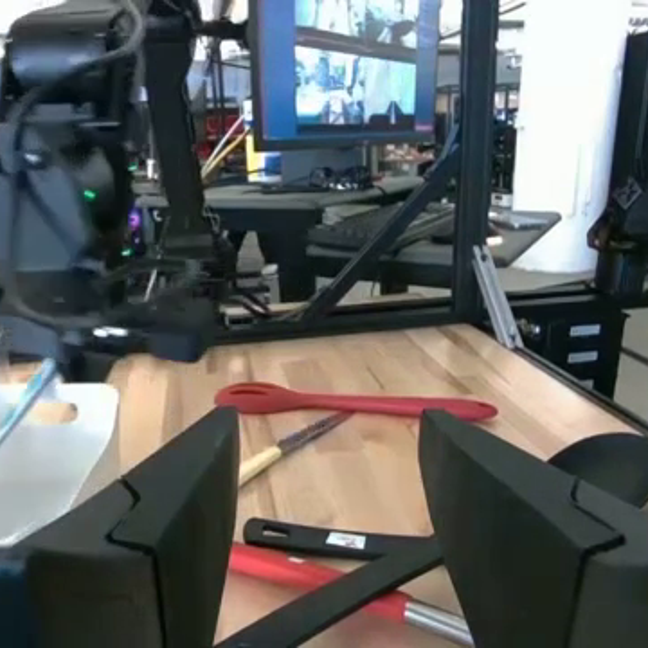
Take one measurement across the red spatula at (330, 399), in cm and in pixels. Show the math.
Actual size ≈ 20.6 cm
Edges: (216, 396), (492, 405)
Size in the image = √((492 − 216)² + (405 − 396)²) = 276 px
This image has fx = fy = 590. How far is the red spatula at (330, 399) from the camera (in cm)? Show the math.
Distance from the camera = focal length × actual size / size in the image = 590 × 20.6 / 276 = 44.0 cm
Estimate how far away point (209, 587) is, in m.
0.082
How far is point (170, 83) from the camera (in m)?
0.617
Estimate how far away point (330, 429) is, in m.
0.415
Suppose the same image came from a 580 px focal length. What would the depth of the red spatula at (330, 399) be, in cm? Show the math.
Distance from the camera = focal length × actual size / size in the image = 580 × 20.6 / 276 = 43.3 cm
